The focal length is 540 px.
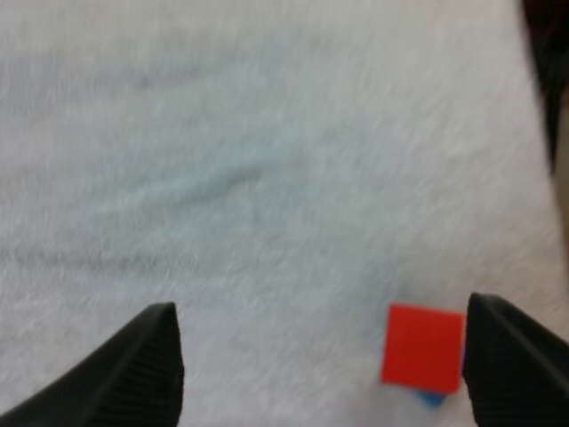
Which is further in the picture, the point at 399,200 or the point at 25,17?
the point at 25,17

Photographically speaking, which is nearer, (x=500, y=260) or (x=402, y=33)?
(x=500, y=260)

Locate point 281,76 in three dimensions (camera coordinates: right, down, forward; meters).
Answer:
(-0.008, -0.116, 0.432)

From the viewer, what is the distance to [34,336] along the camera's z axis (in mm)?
390

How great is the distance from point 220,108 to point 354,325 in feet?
0.649

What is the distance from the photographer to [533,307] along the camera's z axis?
36.0 centimetres

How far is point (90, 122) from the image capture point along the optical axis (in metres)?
0.438

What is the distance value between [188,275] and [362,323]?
0.421 feet

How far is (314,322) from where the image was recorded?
14.71 inches

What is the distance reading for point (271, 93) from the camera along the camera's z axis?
16.88 inches

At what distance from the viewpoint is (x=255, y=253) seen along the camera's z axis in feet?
1.287

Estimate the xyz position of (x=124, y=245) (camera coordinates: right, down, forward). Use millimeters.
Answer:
(-124, 17, 404)

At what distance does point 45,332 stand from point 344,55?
306mm

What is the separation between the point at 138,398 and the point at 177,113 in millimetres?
368

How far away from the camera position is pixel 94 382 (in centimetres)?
7.9

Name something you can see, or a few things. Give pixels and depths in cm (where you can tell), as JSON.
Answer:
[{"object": "red cube", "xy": [424, 348], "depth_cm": 28.6}, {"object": "blue cube", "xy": [433, 397]}]

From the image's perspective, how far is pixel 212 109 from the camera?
430mm
